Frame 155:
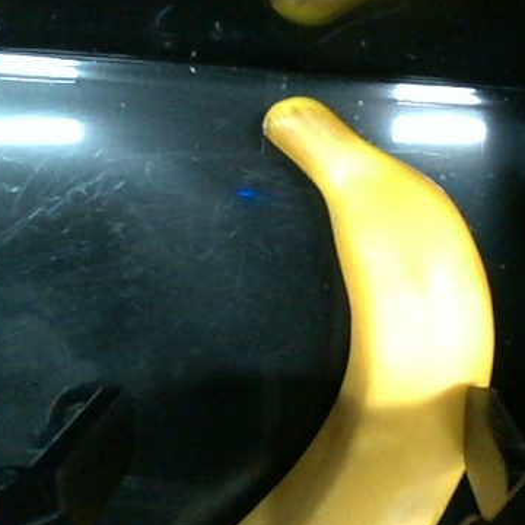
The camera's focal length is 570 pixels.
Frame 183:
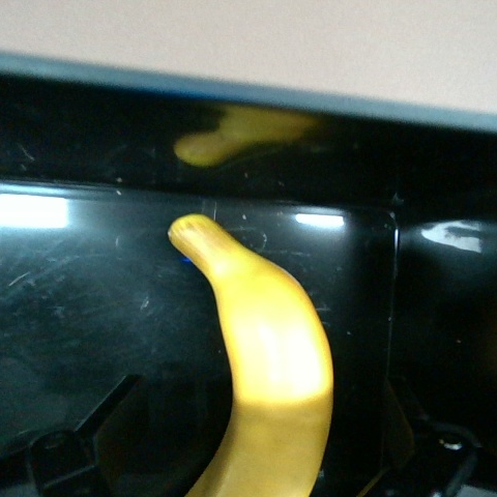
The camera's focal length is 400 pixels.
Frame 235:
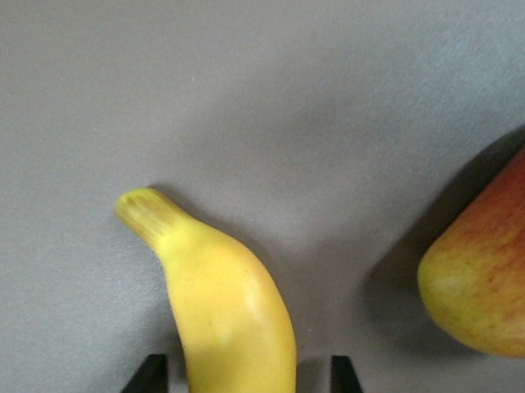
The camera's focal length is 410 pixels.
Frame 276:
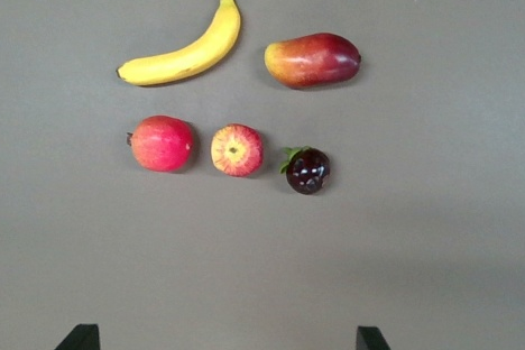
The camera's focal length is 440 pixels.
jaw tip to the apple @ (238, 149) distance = 402 millimeters
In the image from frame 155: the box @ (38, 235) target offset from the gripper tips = left 77 millimeters, up 55 millimeters, forward 6 millimeters
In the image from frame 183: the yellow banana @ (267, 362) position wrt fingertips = right 2 millimeters, up 28 millimeters, back 27 millimeters
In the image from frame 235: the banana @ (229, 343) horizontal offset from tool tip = left 4 millimeters
